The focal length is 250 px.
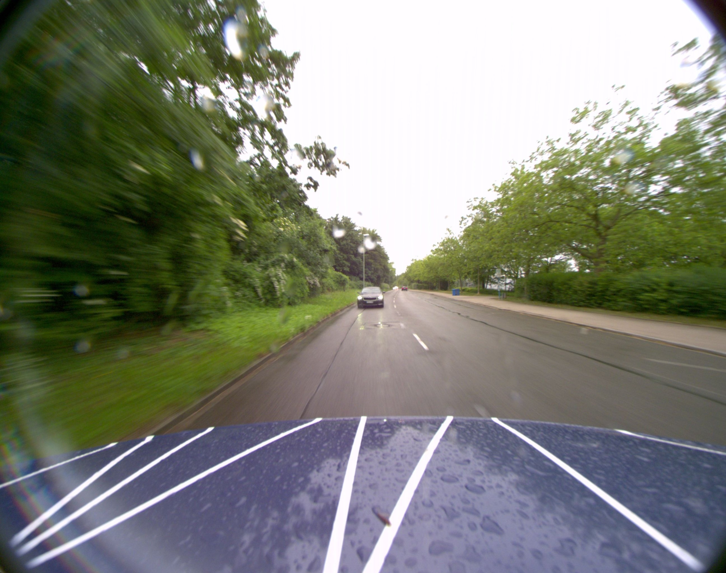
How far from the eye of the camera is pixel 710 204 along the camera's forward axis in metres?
10.8

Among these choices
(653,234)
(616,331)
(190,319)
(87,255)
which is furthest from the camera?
(653,234)

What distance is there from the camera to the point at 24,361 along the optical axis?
147 inches

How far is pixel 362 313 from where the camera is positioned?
15.4m

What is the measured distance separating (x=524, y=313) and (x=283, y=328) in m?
14.5

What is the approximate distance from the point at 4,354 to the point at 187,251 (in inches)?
104

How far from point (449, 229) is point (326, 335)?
1723 inches

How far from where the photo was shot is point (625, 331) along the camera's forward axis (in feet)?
31.8

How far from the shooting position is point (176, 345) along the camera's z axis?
5567 millimetres

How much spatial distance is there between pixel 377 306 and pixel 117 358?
16579mm

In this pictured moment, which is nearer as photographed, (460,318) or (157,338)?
(157,338)

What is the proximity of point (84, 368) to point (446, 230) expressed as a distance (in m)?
49.1

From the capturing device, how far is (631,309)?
1290 centimetres

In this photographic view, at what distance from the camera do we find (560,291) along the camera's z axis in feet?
63.1

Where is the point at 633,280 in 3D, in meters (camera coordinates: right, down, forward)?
(14.26, -0.46, 13.49)

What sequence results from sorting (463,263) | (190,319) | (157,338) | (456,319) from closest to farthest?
1. (157,338)
2. (190,319)
3. (456,319)
4. (463,263)

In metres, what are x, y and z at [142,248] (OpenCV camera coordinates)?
(-4.23, -0.77, 4.85)

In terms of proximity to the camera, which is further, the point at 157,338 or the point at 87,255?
the point at 157,338

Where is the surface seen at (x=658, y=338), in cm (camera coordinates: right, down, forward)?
(960, 160, 831)

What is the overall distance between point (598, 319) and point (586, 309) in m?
3.94

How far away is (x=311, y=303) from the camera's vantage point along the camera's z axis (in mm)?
16584

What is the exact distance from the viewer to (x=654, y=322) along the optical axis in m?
11.2

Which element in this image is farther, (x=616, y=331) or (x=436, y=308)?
(x=436, y=308)
